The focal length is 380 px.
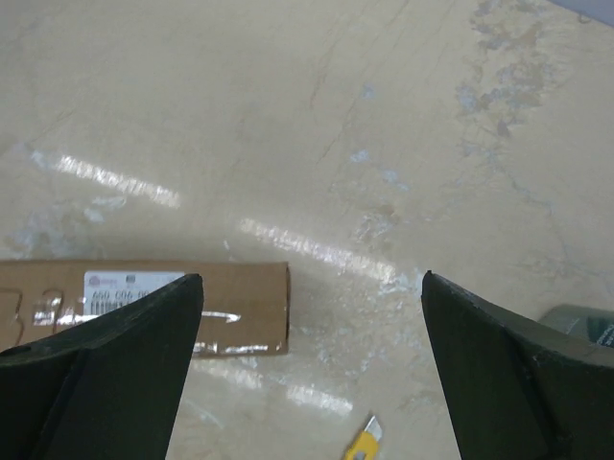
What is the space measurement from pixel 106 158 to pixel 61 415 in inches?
13.80

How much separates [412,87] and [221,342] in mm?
317

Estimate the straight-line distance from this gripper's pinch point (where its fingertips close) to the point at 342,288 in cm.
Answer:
23.4

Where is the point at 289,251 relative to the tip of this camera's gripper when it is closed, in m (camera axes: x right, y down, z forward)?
(-0.024, -0.002, 0.226)

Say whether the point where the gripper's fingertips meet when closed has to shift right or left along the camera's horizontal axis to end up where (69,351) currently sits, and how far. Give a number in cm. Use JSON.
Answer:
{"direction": "left", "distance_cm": 4.7}

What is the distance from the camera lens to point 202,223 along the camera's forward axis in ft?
1.207

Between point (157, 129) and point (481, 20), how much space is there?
36.7 centimetres

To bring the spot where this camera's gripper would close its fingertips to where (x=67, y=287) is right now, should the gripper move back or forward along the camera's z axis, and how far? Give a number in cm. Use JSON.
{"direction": "forward", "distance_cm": 13.5}

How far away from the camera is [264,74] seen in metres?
0.384

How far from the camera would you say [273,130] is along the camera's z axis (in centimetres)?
38.1

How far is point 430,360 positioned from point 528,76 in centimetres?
33.0

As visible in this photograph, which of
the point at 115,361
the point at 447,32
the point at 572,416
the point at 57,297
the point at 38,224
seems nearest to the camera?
the point at 572,416

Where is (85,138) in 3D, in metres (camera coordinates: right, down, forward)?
(-0.221, -0.094, 0.361)

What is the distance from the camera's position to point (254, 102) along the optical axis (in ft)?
1.250

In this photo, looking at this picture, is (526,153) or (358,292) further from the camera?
(526,153)

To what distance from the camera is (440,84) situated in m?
0.404

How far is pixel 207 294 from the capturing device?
11.65 inches

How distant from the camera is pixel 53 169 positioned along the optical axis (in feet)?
1.169

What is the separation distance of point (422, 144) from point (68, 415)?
0.387 metres

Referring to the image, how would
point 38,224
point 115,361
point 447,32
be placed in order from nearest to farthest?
point 115,361
point 38,224
point 447,32

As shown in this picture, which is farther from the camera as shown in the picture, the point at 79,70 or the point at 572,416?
the point at 79,70

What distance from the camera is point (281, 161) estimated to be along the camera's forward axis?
0.380 meters

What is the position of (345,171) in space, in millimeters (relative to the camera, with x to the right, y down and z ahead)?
(32, -66, 386)

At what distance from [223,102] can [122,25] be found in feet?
0.412

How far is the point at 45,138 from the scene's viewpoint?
0.357m

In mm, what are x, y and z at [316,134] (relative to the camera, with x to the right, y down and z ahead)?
(2, -103, 386)

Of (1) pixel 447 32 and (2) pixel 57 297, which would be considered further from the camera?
(1) pixel 447 32
